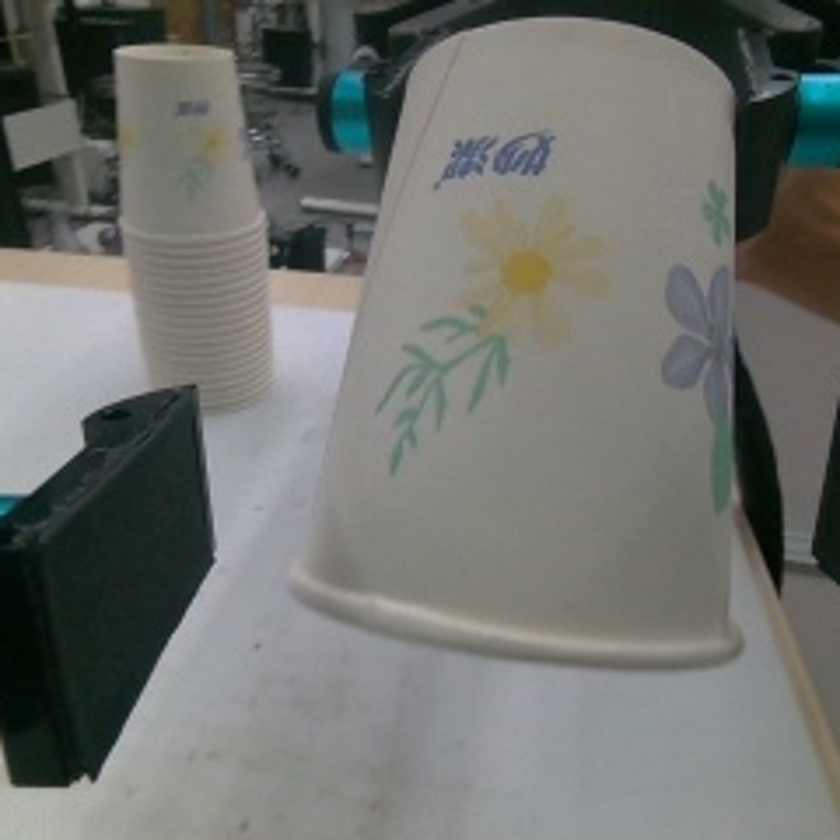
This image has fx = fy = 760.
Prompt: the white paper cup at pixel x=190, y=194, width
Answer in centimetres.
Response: Probably around 5.8 centimetres.

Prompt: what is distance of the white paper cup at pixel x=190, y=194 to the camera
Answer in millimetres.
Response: It's roughly 361 millimetres from the lens.

